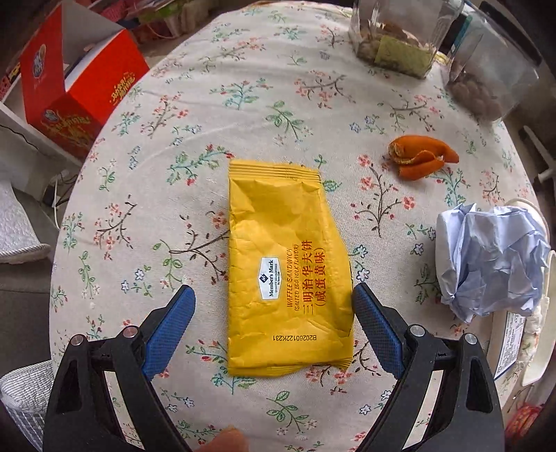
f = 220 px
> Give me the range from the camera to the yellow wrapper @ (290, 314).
4.4 inches
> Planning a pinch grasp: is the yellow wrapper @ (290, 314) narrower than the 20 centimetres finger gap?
yes
